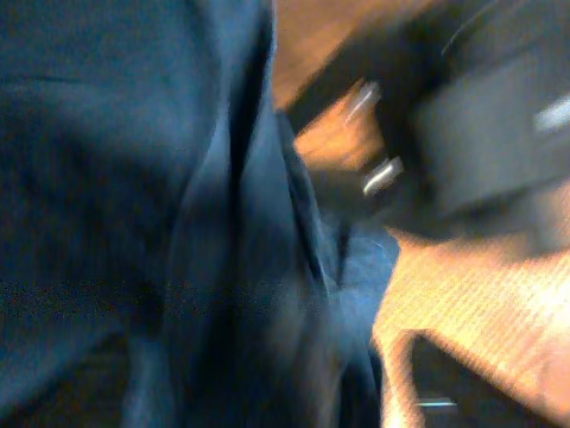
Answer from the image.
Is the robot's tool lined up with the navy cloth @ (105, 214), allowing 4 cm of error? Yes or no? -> no
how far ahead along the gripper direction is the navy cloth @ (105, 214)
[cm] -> 10.8 cm
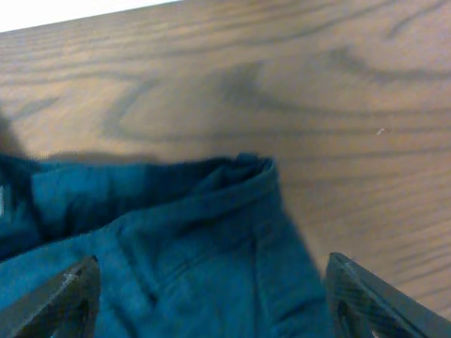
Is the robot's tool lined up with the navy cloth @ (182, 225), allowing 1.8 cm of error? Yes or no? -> no
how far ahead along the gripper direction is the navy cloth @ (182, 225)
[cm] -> 7.8 cm
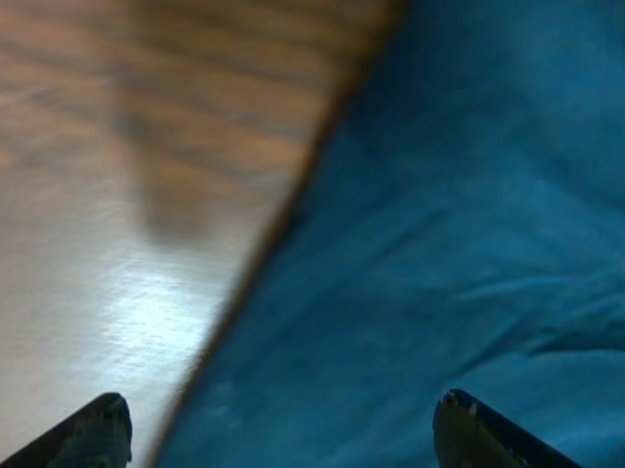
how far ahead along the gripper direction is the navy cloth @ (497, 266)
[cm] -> 8.4 cm
